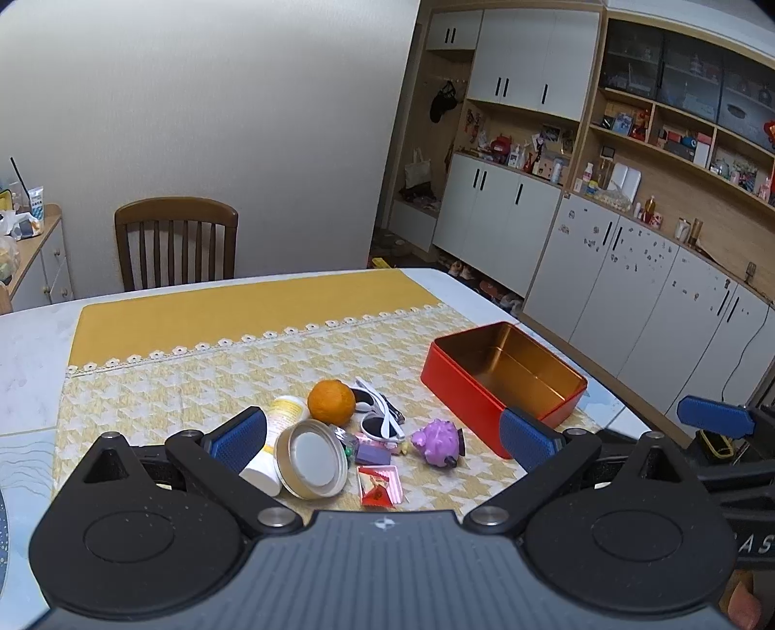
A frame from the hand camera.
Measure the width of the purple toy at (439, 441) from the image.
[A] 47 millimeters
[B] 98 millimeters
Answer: A
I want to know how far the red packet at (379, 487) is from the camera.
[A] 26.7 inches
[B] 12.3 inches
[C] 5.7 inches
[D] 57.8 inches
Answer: B
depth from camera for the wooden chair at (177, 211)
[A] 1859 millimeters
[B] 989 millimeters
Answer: B
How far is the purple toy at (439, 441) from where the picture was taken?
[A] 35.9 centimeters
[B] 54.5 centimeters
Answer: A
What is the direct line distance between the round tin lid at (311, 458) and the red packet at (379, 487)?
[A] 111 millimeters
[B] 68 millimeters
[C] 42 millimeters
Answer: B
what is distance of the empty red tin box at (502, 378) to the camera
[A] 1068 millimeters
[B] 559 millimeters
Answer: B
